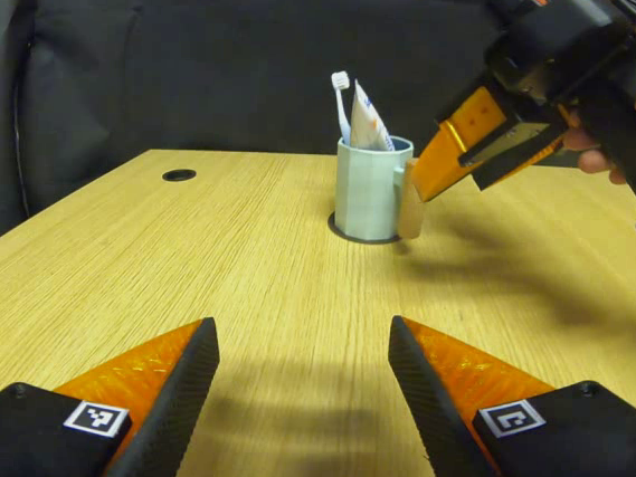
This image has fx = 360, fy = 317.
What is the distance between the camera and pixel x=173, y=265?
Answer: 34.2 cm
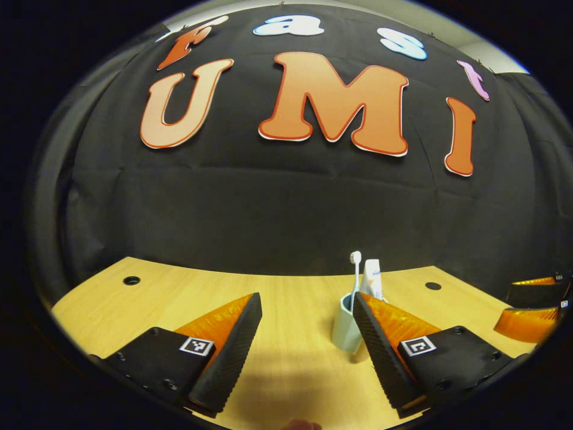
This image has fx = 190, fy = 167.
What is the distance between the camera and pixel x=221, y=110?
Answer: 40.7 cm
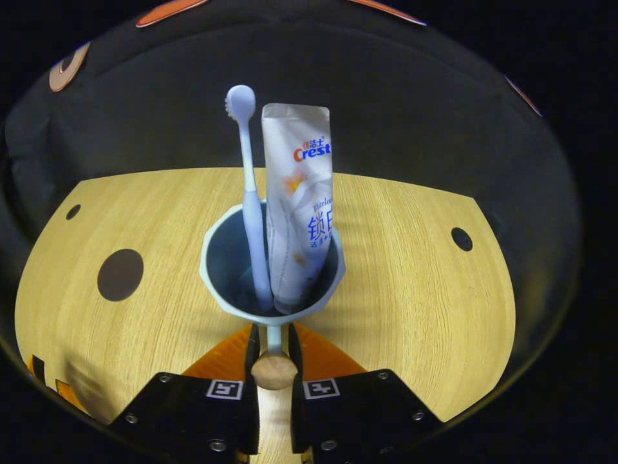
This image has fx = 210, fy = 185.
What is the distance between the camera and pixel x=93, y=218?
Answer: 24.1 cm
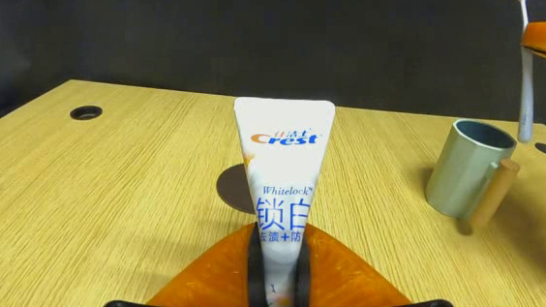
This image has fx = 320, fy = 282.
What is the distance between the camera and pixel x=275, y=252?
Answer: 11.5 cm
